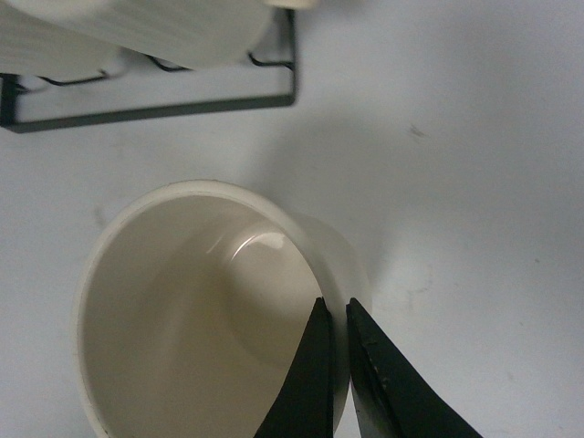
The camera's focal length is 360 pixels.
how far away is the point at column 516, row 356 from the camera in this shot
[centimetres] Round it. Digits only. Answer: 20
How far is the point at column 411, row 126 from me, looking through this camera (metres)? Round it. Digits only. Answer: 0.23
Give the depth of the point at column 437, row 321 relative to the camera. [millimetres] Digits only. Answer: 211
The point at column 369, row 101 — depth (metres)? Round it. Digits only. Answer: 0.23
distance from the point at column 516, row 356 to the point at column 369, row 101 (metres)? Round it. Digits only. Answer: 0.17
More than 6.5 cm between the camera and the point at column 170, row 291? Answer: Yes
